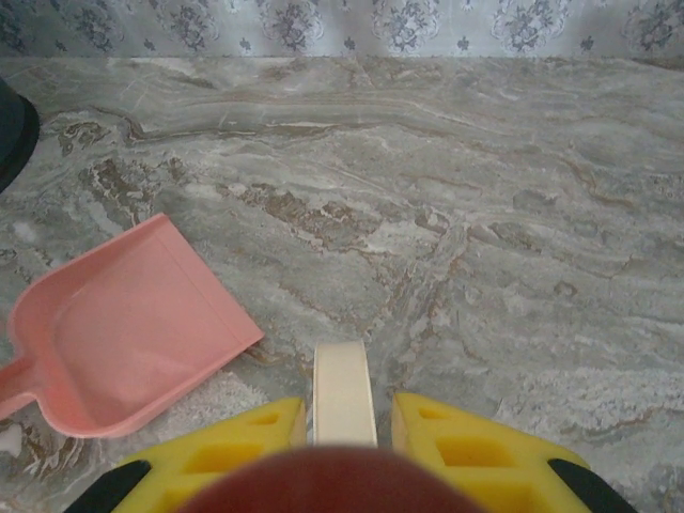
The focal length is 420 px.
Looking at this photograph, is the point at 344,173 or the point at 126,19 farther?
the point at 126,19

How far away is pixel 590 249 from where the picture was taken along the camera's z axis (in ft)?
0.97

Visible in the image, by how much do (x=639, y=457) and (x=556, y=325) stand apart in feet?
0.27

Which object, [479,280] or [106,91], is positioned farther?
[106,91]

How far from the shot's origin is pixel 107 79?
46.9 centimetres

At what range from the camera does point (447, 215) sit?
32.4 cm

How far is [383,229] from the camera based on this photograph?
0.32 meters

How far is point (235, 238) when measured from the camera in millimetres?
332

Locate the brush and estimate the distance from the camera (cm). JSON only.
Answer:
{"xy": [342, 393], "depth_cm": 16.9}

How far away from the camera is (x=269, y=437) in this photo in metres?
0.07

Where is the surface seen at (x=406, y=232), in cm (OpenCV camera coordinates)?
(4.8, -1.9, 31.9)

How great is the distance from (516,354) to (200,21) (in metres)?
0.45

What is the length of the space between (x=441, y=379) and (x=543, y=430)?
0.06 metres

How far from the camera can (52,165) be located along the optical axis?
15.75 inches

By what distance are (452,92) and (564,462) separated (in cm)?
39.5

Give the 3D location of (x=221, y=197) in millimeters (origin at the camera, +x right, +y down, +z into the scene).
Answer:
(-104, -51, 357)

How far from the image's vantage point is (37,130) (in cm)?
42.8

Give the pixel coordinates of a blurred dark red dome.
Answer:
(331, 486)
